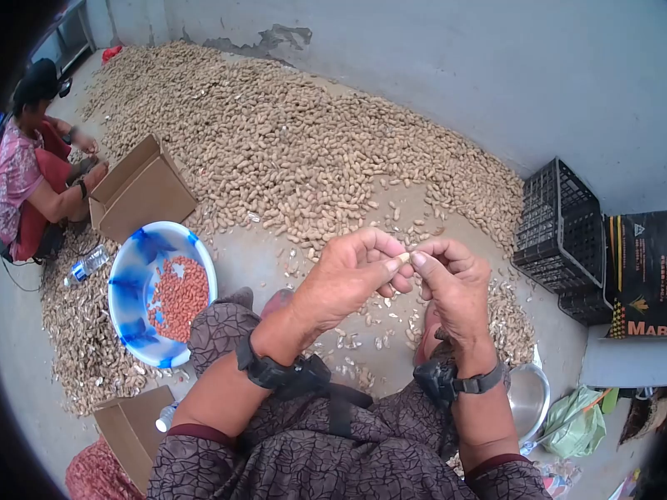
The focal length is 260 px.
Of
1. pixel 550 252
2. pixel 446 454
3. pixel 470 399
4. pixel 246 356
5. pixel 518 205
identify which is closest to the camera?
pixel 246 356

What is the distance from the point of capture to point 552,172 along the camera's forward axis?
65.3 centimetres

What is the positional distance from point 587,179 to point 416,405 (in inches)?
40.30

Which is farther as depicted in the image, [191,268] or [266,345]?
[191,268]

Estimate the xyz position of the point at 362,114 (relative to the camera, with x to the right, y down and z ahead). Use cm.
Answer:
(9.1, -48.6, 82.4)

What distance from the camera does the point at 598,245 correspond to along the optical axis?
566 mm

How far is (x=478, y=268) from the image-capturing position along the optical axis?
0.222m

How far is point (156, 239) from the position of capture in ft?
1.918

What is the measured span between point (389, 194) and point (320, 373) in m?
0.666

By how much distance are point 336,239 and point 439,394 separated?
0.694ft

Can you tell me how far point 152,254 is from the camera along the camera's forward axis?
613 millimetres

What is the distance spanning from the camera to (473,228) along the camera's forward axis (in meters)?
0.802

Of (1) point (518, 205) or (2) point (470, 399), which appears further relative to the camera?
(1) point (518, 205)

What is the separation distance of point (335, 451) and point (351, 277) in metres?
0.209

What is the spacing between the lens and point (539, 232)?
673 millimetres

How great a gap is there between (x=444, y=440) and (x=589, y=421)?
841mm

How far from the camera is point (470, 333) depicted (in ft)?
0.700

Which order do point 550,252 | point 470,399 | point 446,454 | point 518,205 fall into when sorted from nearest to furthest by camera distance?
point 470,399 < point 446,454 < point 550,252 < point 518,205

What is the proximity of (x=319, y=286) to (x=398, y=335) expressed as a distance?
1.822ft

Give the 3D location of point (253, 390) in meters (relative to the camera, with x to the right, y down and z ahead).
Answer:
(-0.080, 0.132, 0.210)

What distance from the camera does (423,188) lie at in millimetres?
818

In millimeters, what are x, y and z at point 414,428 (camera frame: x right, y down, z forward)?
(118, 285, 319)
